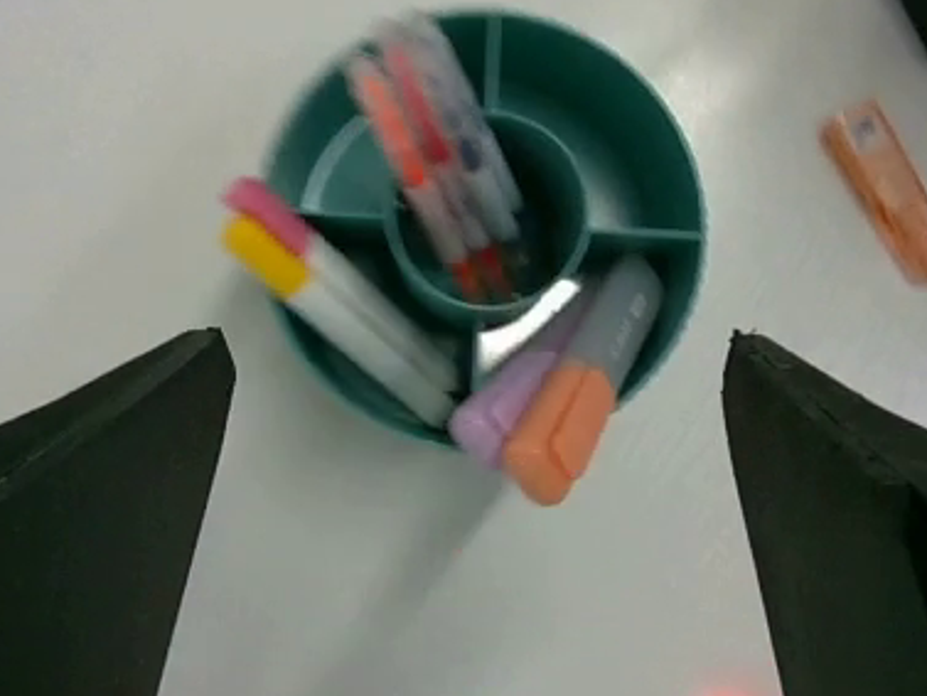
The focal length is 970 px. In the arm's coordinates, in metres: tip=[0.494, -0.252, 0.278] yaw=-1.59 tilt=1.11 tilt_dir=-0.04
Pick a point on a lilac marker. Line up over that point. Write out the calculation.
Lilac marker: at (483, 424)
Going straight down, the gripper lands at: (470, 409)
Error right in the picture ≈ 0.003 m
Error up in the picture ≈ -0.005 m
Picture right, in the arm's axes = (cos(yaw), sin(yaw)) = (cos(-1.59), sin(-1.59)) = (-0.019, -1.000)
Picture up, in the arm's axes = (-sin(yaw), cos(yaw)) = (1.000, -0.019)
Move = error right · picture right + error up · picture up = 0.003 · (-0.019, -1.000) + (-0.005) · (1.000, -0.019) = (-0.005, -0.003) m
New position = tip + move = (0.494, -0.252) + (-0.005, -0.003) = (0.489, -0.255) m
Distance to move = √((-0.005)² + (-0.003)²) = 0.006 m
Lined up already (within 0.02 m)? 0.006 < 0.02, so yes
